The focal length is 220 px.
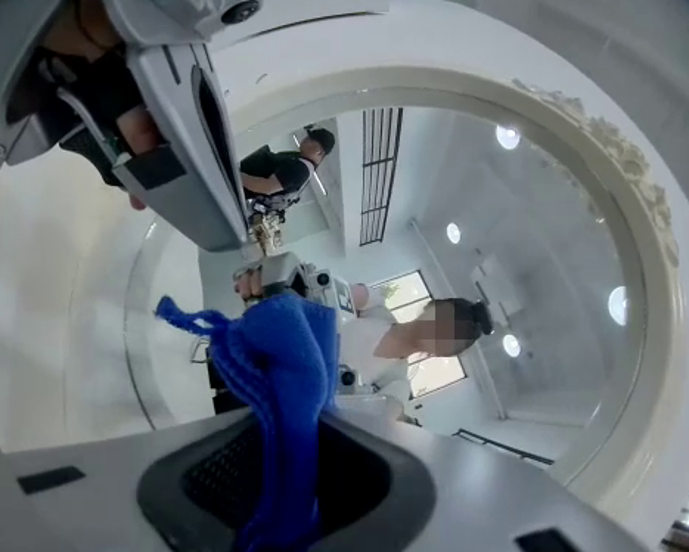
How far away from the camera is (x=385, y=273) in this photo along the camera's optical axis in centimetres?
690.8

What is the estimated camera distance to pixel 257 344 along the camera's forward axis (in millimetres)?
86

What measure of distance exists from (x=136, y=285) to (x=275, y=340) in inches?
7.45

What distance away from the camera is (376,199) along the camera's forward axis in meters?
5.621

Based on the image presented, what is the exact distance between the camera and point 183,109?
50 mm

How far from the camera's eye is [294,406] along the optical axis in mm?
77

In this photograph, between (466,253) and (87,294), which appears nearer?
(87,294)

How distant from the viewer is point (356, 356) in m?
0.669

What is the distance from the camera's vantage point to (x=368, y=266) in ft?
22.659

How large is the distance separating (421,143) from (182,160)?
5446 mm

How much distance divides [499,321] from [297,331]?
20.999ft

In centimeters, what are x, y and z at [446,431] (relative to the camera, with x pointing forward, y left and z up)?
(510.0, -288.5, -400.7)

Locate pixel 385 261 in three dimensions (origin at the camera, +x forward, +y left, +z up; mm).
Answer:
(6963, -1271, 431)

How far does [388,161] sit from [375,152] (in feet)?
1.449

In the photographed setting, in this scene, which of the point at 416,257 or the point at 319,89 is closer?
the point at 319,89

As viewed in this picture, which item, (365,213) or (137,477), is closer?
(137,477)

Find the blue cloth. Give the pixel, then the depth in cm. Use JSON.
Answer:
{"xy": [282, 365], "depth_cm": 8.3}

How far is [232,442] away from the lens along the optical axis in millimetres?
56
